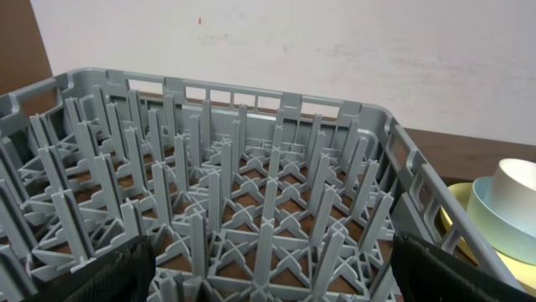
Only counting the approach direction, the light blue bowl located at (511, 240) is forward of the fingertip plane by 15.5 cm.
Horizontally, the light blue bowl is offset from the gripper to the right.
